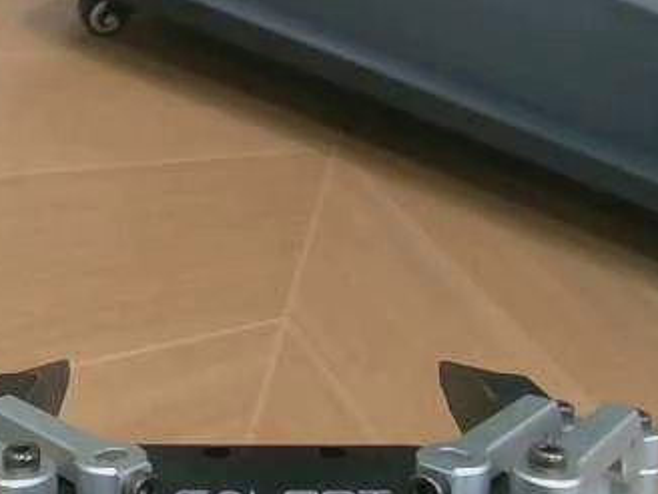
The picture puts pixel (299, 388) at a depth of 38.7 cm.
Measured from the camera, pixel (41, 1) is 61.0 cm away.
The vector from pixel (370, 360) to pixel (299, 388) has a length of 4.9 cm.
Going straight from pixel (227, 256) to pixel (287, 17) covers 18.1 cm.
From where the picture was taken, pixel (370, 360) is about 42.0 cm away.
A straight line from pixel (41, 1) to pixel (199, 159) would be 23.2 cm long.
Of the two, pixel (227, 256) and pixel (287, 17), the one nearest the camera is pixel (227, 256).
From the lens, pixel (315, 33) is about 52.1 cm away.
